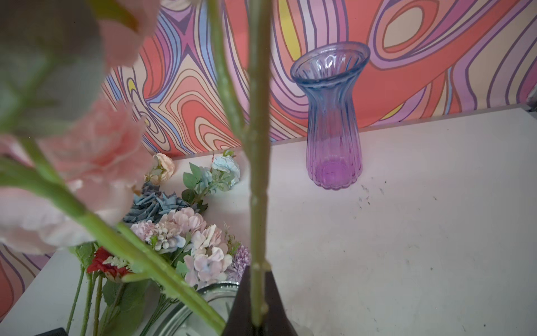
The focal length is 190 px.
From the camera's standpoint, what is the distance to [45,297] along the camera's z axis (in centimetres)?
43.5

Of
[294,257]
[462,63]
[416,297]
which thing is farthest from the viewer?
[462,63]

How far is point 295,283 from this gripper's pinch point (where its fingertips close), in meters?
0.241

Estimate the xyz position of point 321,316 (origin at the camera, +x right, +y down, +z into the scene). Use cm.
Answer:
(8.9, 19.2, 25.9)

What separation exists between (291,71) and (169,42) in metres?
0.330

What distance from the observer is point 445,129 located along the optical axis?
1.258 feet

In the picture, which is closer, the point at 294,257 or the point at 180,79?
the point at 294,257

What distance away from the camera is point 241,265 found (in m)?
0.290

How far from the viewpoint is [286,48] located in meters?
0.399

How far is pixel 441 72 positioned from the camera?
37.7 centimetres

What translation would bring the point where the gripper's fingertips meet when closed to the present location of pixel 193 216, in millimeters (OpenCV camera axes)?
(-107, 26, 220)

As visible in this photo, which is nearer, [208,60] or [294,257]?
[294,257]

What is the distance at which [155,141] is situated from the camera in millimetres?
652

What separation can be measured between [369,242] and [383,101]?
1.013 feet

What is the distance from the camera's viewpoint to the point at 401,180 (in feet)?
1.135

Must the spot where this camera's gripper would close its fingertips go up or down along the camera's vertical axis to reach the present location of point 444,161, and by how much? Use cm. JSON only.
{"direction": "up", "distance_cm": 6.1}

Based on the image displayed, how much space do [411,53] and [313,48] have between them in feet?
0.612

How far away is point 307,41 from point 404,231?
369 millimetres

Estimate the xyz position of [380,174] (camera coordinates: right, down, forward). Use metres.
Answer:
(0.240, 0.013, 0.365)

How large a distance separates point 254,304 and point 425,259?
316 mm

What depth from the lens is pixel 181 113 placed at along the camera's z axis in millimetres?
555

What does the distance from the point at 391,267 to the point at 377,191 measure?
123 millimetres

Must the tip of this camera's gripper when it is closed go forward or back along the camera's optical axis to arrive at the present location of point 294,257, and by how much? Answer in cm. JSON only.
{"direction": "forward", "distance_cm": 22.5}

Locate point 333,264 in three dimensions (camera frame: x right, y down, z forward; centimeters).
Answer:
(12.0, 14.3, 29.4)

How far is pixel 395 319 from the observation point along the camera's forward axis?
23.4 cm

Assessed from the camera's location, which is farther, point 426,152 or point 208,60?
point 208,60

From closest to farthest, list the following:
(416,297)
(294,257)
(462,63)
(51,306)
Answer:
(416,297), (294,257), (462,63), (51,306)
